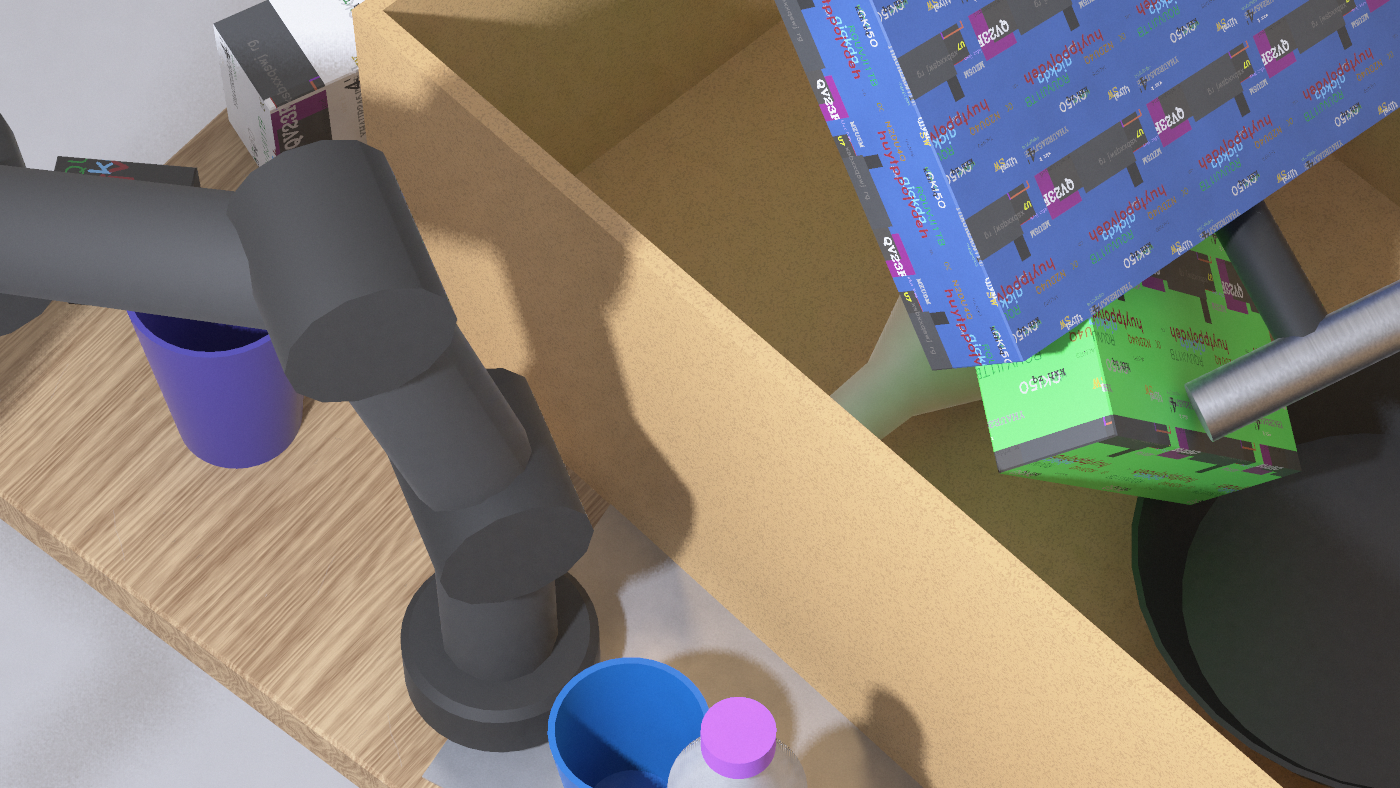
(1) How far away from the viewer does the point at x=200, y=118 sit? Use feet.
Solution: about 9.9 ft
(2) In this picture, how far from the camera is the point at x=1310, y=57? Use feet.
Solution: about 5.5 ft
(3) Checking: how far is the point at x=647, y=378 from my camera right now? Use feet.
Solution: about 5.5 ft
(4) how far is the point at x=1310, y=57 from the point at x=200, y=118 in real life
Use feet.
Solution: about 4.9 ft
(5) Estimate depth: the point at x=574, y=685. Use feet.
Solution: about 5.4 ft
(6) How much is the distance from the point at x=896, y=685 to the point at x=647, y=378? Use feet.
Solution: about 0.6 ft
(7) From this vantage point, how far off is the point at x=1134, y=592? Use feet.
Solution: about 5.8 ft
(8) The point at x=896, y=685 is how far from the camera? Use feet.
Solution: about 5.5 ft
